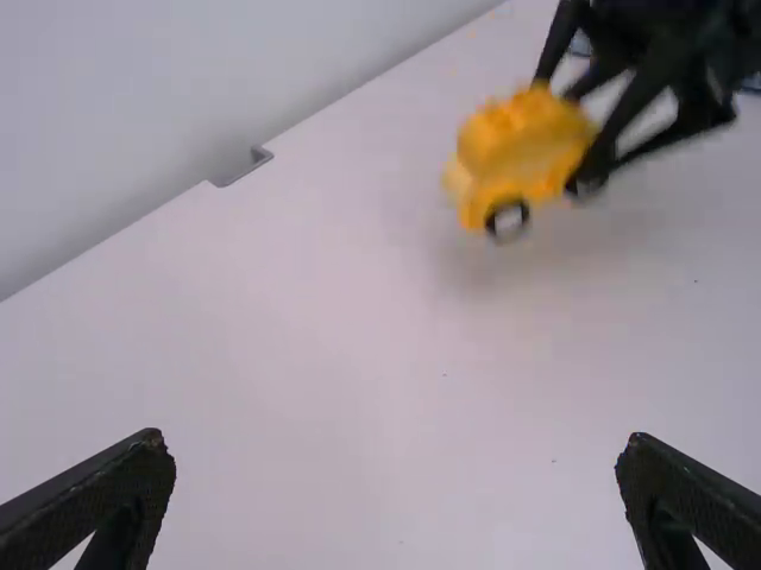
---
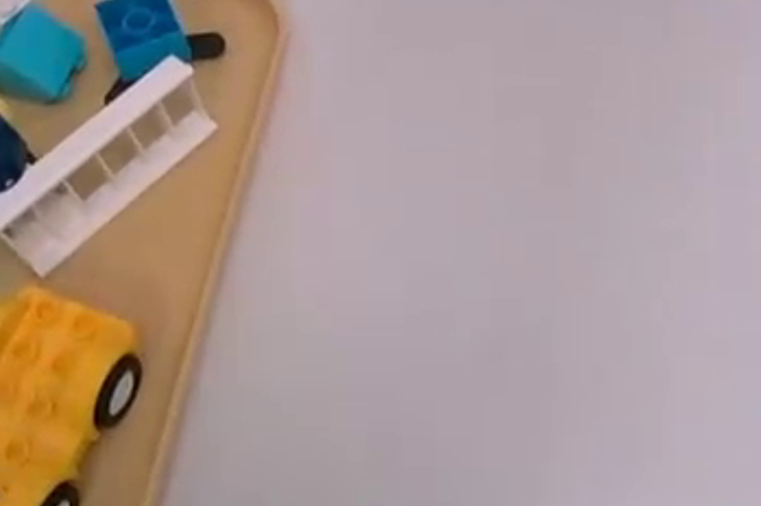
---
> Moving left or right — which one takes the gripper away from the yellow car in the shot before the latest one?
Left.
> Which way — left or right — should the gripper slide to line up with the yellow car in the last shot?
Left.
